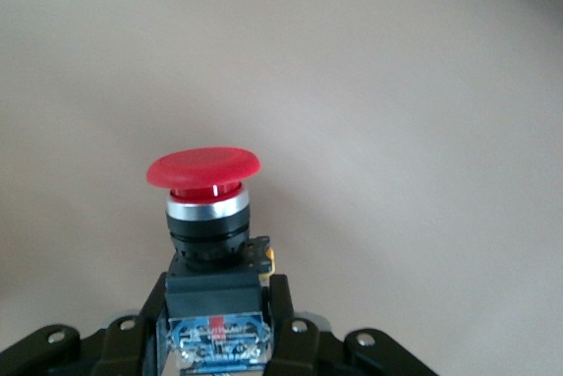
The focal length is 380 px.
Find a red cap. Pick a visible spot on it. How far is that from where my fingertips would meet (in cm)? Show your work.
Where the fingertips would meet: at (226, 296), depth ≈ 16.4 cm
Red cap: at (204, 167), depth ≈ 13.3 cm
Forward = object depth - fingertip depth = 13.3 - 16.4 = -3.1 cm
Right of the fingertips ≈ -0.5 cm
Down from the fingertips ≈ -5.6 cm
Straight-line distance = √(forward² + right² + down²) = √((-3.1)² + (-0.5)² + (-5.6)²) = 6.4 cm
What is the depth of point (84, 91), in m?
0.389
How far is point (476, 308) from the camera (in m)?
0.356
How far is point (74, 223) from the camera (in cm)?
39.5
